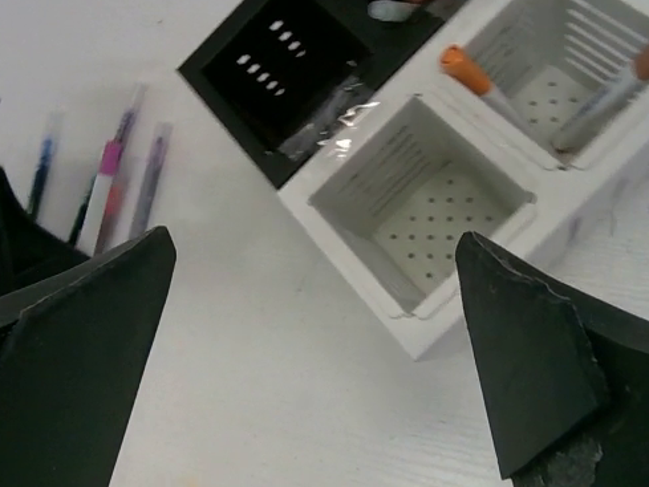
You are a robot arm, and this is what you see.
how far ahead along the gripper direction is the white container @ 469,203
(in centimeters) approx. 12.0cm
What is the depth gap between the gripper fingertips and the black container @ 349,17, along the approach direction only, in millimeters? approx. 161mm
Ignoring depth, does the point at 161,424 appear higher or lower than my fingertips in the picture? lower
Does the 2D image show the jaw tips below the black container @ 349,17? yes
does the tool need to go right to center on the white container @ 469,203 yes
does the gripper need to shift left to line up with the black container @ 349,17 no
